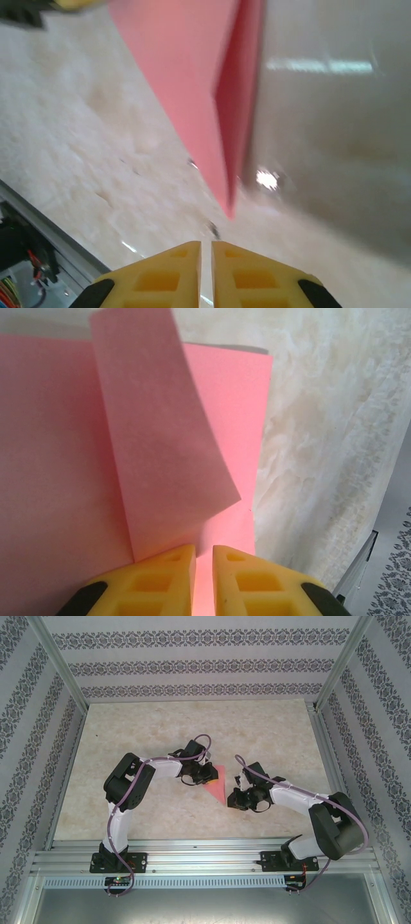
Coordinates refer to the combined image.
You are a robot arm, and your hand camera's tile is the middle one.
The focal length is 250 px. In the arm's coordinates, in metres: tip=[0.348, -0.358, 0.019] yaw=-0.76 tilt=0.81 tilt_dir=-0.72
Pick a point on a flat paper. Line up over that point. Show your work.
Flat paper: pixel (58, 475)
Where the gripper would land: (199, 553)
Error right in the picture ≈ -0.038 m
Error up in the picture ≈ 0.046 m
Picture right, in the arm's axes = (cos(yaw), sin(yaw)) = (cos(-0.76), sin(-0.76)) = (0.725, -0.689)
Picture up, in the arm's axes = (-sin(yaw), cos(yaw)) = (0.689, 0.725)
Move = error right × picture right + error up × picture up = -0.038 × (0.725, -0.689) + 0.046 × (0.689, 0.725) = (0.004, 0.060) m
New position = tip + move = (0.348, -0.358) + (0.004, 0.060) = (0.352, -0.298) m
Distance to move = √(0.004² + 0.060²) = 0.060 m
Lined up already (within 0.02 m)? 0.060 ≥ 0.02, so no
